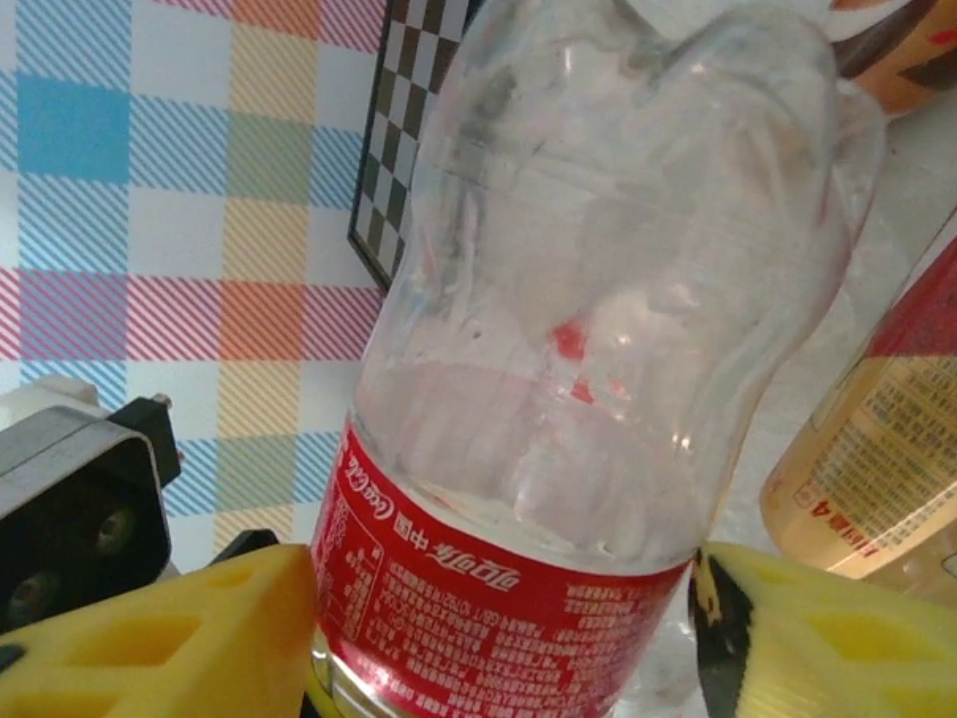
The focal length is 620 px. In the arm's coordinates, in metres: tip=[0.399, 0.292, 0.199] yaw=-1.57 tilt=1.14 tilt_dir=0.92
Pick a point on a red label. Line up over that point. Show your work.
Red label: pixel (461, 627)
Where the gripper would land: (916, 510)
Offset right in the picture ~ 0.007 m, ignoring height (the point only appears left of the landing spot because of the viewpoint)
Offset up in the picture ~ -0.004 m
Picture right, in the arm's axes = (cos(yaw), sin(yaw)) = (cos(-1.57), sin(-1.57)) = (0.001, -1.000)
Picture up, in the arm's axes = (-sin(yaw), cos(yaw)) = (1.000, 0.001)
Move = offset right * picture right + offset up * picture up = 0.007 * (0.001, -1.000) + (-0.004) * (1.000, 0.001) = (-0.004, -0.007) m
Target = tip + move = (0.399, 0.292) + (-0.004, -0.007) = (0.395, 0.285) m
Distance to move = sqrt((-0.004)**2 + (-0.007)**2) = 0.008 m
Lined up to begin with (within 0.02 m)? 0.008 < 0.02, so yes
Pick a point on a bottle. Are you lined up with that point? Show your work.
Bottle: pixel (546, 551)
Where the gripper would land: (916, 510)
Offset right in the picture ~ 0.017 m, ignoring height (the point only appears left of the landing spot because of the viewpoint)
Offset up in the picture ~ 0.006 m, ignoring height (the point only appears below the landing spot because of the viewpoint)
Picture right, in the arm's axes = (cos(yaw), sin(yaw)) = (cos(-1.57), sin(-1.57)) = (0.001, -1.000)
Picture up, in the arm's axes = (-sin(yaw), cos(yaw)) = (1.000, 0.001)
Move = offset right * picture right + offset up * picture up = 0.017 * (0.001, -1.000) + 0.006 * (1.000, 0.001) = (0.006, -0.017) m
Target = tip + move = (0.399, 0.292) + (0.006, -0.017) = (0.405, 0.275) m
Distance to move = sqrt(0.006**2 + (-0.017)**2) = 0.018 m
Lined up (within 0.02 m)? 0.018 < 0.02, so yes
